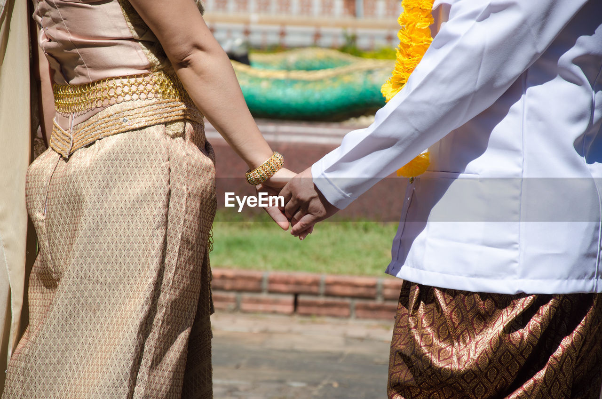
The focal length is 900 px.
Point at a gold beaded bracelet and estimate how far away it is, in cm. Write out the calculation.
Pixel: (265, 169)
Opposite edges: (249, 182), (283, 156)
Size in the image = √((283 - 249)² + (182 - 156)²) = 43 px
Real size ≈ 7.3 cm
Depth = focal length × real size / size in the image = 900 × 7.3 / 43 = 152.8 cm
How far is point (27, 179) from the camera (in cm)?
149.1
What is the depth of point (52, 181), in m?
1.45
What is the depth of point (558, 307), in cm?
138.4
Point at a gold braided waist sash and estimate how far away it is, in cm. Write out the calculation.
Pixel: (124, 115)
Opposite edges: (54, 122), (186, 94)
Size in the image = √((186 - 54)² + (122 - 94)²) = 135 px
Real size ≈ 21.5 cm
Depth = focal length × real size / size in the image = 900 × 21.5 / 135 = 143.3 cm
